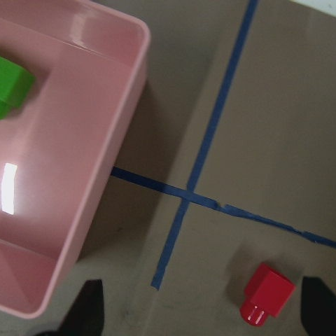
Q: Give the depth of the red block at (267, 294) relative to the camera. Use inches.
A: about 12.5 inches
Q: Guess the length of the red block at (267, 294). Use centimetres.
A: about 5.9 centimetres
